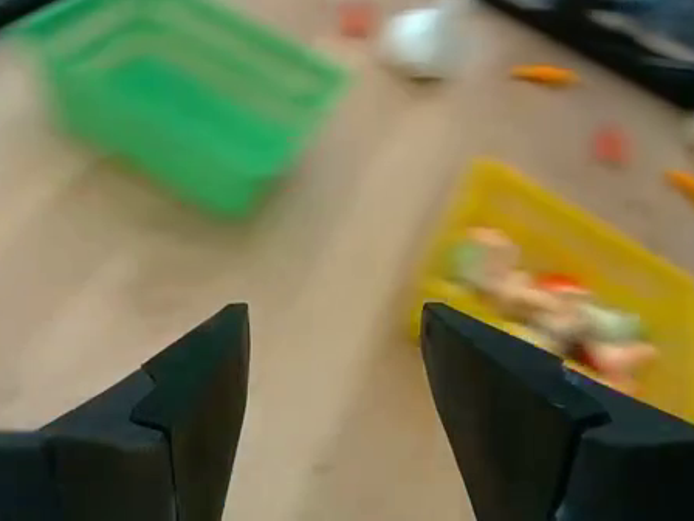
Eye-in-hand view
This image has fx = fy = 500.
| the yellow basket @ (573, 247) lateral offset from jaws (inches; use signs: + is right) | 6.3 |
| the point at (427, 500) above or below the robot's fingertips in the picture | below |
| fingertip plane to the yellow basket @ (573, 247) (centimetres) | 18.7 |
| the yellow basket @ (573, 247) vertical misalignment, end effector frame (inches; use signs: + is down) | 1.9 |
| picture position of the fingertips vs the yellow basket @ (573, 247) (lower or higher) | lower |
